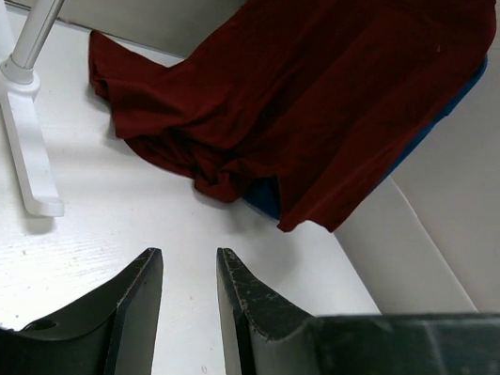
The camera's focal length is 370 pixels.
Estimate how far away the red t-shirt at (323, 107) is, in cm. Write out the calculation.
True size ≈ 43.1 cm
Endpoints: (112, 107), (442, 107)
Apparent size = 442 - 112 = 330 px
Distance = focal length * true size / apparent size = 370 * 43.1 / 330 = 48.3 cm
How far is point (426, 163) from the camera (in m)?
0.71
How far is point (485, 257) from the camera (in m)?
0.66
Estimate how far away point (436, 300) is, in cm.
71.4
